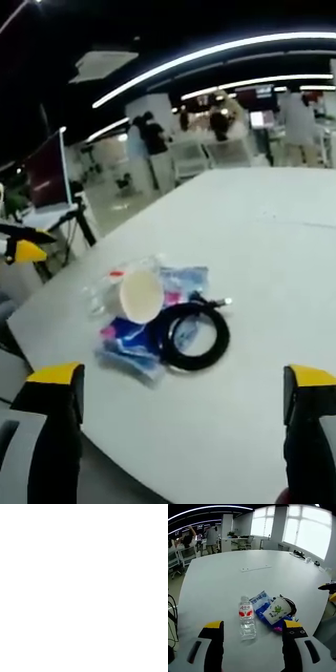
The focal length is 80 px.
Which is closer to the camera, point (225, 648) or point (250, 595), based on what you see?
point (225, 648)

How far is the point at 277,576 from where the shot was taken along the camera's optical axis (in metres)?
0.54

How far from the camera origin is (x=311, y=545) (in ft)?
5.34

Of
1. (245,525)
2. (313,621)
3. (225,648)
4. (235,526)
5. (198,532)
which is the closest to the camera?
(225,648)

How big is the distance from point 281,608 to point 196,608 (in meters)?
0.34

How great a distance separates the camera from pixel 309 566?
0.99 metres

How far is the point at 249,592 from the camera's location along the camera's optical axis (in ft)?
1.29

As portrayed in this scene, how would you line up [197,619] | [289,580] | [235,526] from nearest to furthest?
[197,619] → [289,580] → [235,526]

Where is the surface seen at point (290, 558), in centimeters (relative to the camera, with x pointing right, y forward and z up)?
(61.6, 109.0, 48.4)

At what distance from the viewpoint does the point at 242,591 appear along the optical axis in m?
0.39

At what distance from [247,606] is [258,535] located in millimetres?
4287

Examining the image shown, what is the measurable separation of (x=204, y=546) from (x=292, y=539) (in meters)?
3.45

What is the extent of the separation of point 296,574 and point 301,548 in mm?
2201

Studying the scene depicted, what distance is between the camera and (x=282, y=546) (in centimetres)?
211.4

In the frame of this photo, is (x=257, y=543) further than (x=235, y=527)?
No

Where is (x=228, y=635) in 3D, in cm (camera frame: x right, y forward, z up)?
(-8.1, 21.8, -16.0)

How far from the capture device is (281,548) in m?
2.14

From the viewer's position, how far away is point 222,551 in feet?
9.07

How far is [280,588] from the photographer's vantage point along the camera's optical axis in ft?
1.46

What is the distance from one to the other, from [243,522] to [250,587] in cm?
585.4

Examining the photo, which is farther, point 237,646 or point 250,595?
point 250,595

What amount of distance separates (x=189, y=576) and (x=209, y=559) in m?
0.32

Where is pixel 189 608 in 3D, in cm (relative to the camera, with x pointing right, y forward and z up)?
(-28.3, 26.3, -9.5)
